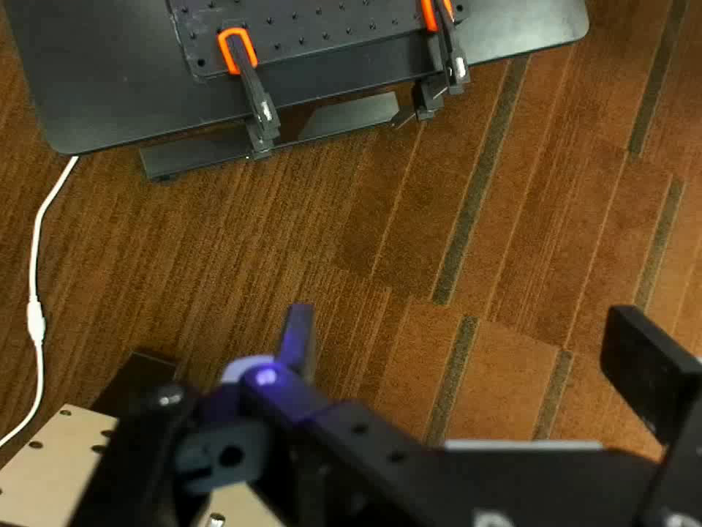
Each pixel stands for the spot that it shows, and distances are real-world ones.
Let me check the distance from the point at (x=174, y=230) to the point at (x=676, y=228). 1.41 m
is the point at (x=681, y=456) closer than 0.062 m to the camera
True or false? false
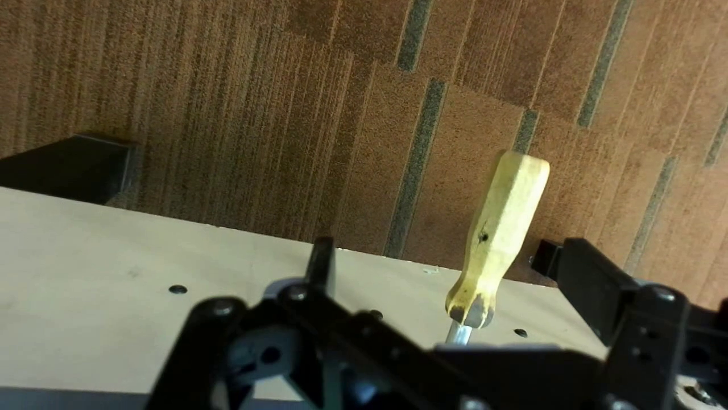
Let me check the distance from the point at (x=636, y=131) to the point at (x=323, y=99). 1.03 m
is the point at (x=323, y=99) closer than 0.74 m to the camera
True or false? false
